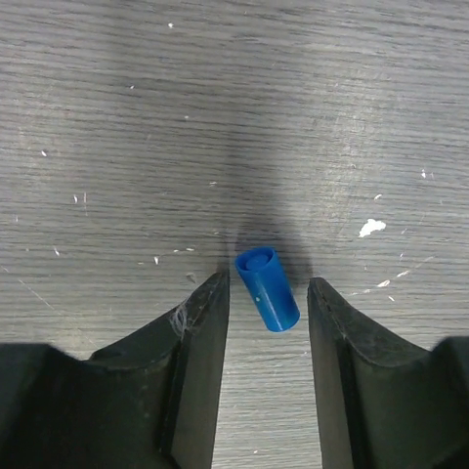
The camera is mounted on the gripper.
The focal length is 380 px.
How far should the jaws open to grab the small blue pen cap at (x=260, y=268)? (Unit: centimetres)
1.4 cm

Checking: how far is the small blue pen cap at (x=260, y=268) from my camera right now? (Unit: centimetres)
13.6 cm

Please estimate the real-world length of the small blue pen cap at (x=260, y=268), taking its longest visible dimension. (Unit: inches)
1.3 in

